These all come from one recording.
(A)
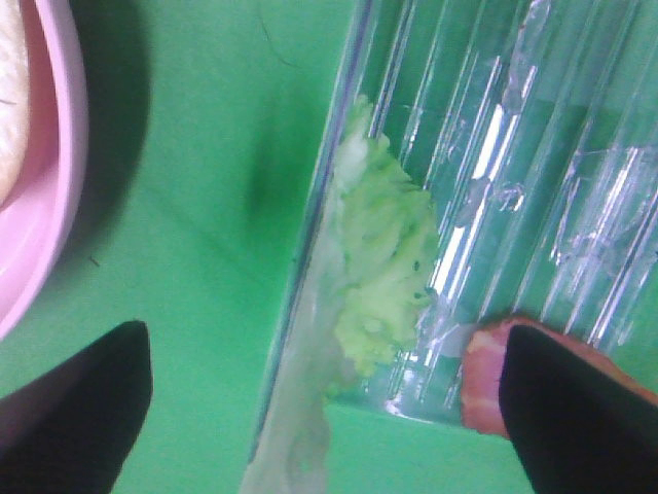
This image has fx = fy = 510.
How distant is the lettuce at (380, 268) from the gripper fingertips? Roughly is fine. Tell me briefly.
My estimate: 59 mm.

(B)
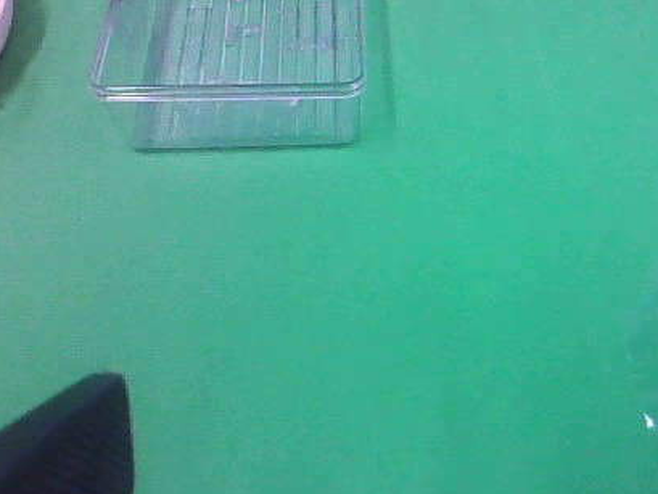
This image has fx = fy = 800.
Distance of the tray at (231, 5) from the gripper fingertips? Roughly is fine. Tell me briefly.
The fingertips are 426 mm from the tray at (231, 5).

